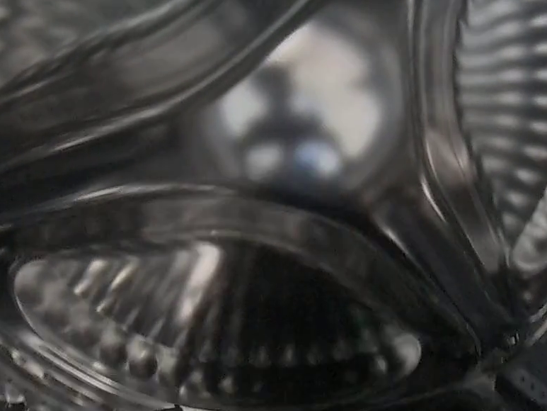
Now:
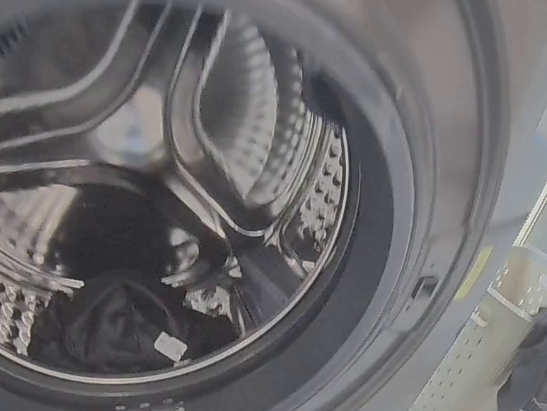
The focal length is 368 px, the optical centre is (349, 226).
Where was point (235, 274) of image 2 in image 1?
[488, 390]
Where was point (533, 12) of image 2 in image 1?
out of view
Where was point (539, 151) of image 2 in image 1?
out of view
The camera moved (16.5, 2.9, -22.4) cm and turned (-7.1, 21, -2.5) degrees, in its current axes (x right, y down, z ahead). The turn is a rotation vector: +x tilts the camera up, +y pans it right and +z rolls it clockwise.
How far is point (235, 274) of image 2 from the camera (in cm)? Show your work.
Match in image 1: (488, 390)
Lens distortion: too large to triangulate
Depth by eye ~ 53.2 cm
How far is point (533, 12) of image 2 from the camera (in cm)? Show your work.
Match in image 1: out of view, so can't triangulate
Depth by eye ~ 18.7 cm
